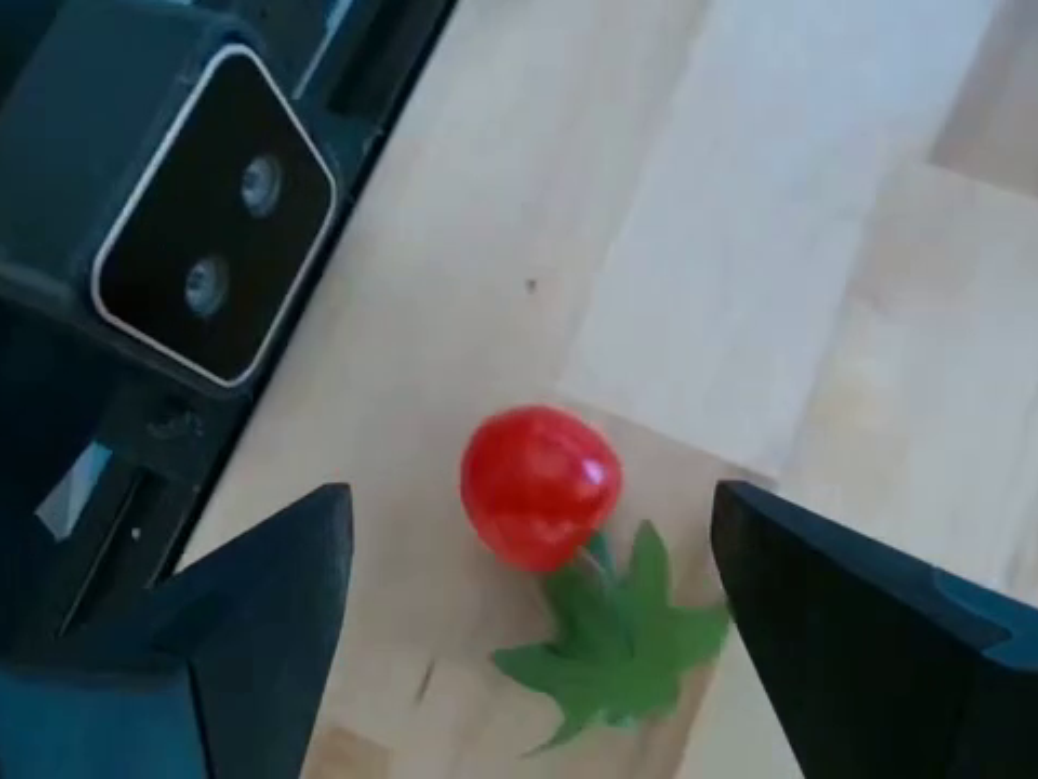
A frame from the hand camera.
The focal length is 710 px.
### the depth at the red tomato? Roughly is fine.
111 millimetres

### What's the red tomato's width? Roughly is fine.
25 millimetres

